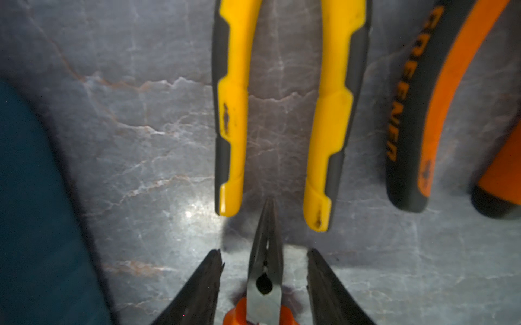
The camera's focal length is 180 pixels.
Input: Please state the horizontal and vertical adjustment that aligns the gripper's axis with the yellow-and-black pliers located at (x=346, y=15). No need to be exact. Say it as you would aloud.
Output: right two centimetres, up ten centimetres
